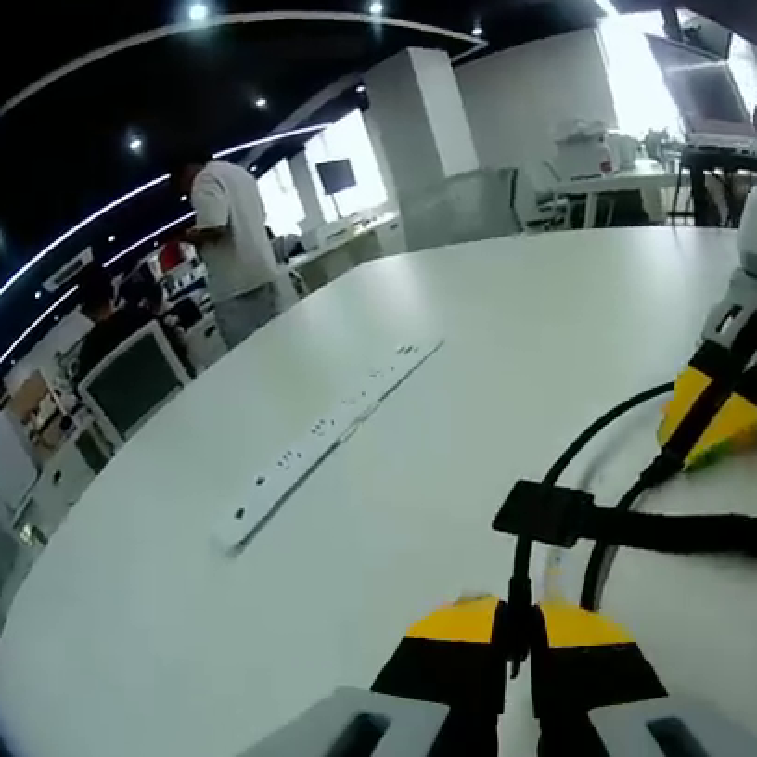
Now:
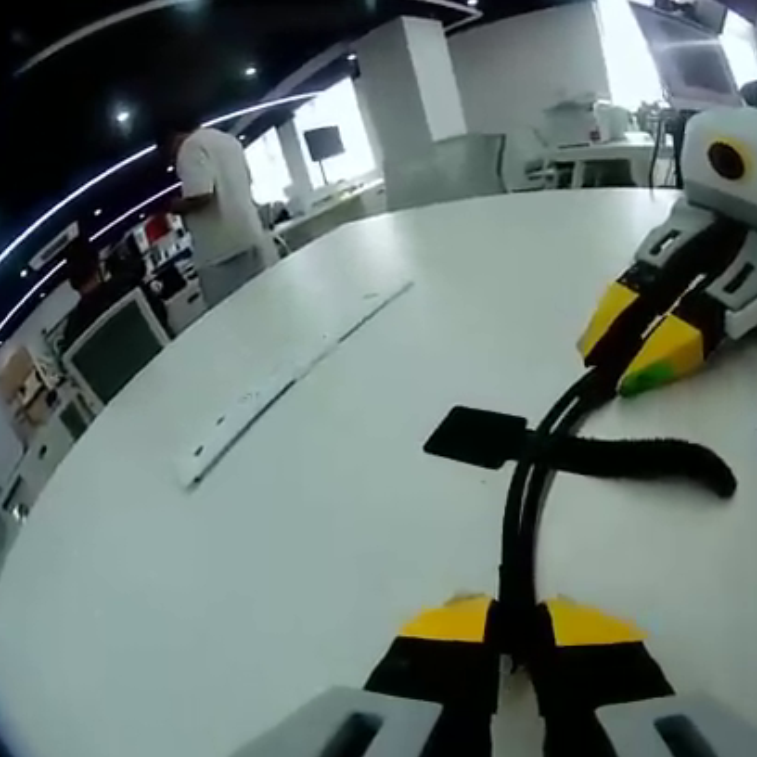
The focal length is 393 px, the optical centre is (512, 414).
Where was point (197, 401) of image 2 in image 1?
[228, 454]
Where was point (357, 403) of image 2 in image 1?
[410, 473]
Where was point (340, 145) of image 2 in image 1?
[352, 178]
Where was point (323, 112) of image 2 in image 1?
[334, 144]
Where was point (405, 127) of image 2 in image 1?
[416, 159]
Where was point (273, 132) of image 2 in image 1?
[285, 164]
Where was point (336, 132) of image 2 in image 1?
[348, 165]
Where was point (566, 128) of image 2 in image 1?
[578, 160]
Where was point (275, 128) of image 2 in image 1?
[286, 160]
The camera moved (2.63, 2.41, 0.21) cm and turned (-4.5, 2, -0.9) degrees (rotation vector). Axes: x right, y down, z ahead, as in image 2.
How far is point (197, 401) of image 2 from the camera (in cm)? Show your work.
Match in image 1: (228, 454)
Lens distortion: too large to triangulate
Estimated depth ≈ 30.4 cm
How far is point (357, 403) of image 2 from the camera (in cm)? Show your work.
Match in image 1: (410, 473)
Lens distortion: too large to triangulate
Estimated depth ≈ 23.8 cm
